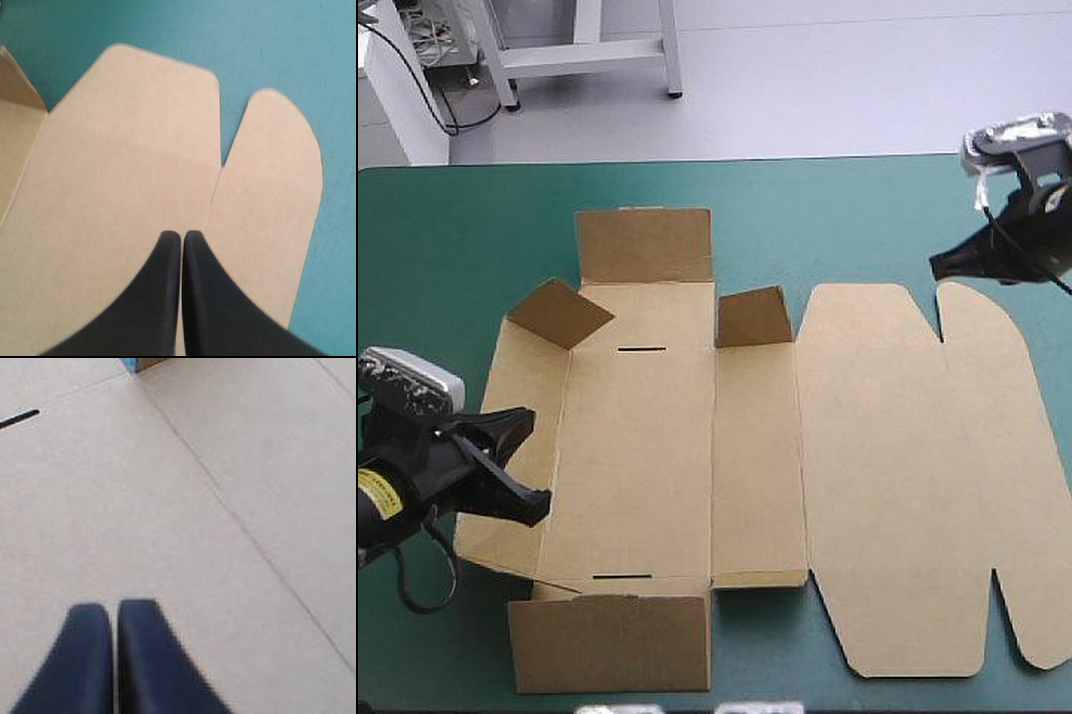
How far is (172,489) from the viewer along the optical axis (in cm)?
40.4

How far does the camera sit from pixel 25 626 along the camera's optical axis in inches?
14.13

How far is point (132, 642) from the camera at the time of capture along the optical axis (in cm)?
10.2

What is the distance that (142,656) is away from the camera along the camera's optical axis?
99mm

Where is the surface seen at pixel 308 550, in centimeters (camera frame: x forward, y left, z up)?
(39.5, -6.4, -0.7)

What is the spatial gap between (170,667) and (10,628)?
0.27m

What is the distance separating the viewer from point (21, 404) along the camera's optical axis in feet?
1.38

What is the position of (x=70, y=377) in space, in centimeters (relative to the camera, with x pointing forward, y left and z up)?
(43.5, 6.1, 9.0)

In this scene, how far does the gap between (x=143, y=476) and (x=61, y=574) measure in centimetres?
7.0

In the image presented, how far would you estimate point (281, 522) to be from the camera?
401 millimetres

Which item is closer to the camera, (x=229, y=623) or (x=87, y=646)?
(x=87, y=646)

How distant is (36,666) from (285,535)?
0.14 m

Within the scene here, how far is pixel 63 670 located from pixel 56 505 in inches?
11.90

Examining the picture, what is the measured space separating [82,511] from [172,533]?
0.153 ft

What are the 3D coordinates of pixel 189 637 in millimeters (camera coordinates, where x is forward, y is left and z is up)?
(365, -5, -46)

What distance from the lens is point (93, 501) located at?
395 mm

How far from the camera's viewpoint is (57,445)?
0.41 metres

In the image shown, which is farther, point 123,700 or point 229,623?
point 229,623

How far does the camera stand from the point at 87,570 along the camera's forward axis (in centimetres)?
37.6

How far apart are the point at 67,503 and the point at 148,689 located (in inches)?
12.12
